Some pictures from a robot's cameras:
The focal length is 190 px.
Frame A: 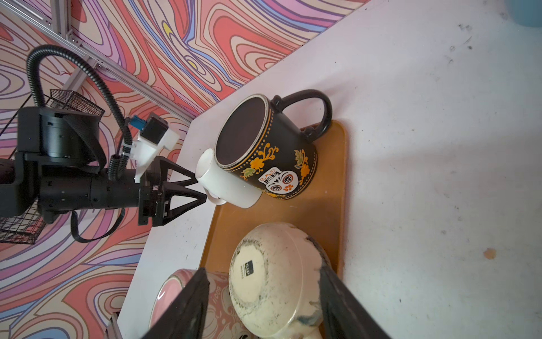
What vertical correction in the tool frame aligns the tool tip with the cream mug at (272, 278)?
Down 5.8 cm
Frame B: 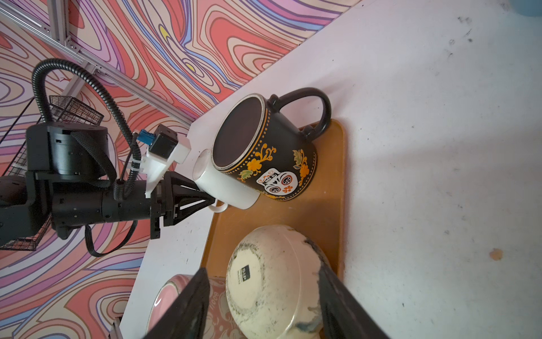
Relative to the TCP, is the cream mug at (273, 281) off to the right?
Yes
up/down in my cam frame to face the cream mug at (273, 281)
Down
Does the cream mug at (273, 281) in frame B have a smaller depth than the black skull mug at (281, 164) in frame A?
Yes
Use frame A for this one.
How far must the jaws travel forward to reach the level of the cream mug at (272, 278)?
3.9 cm
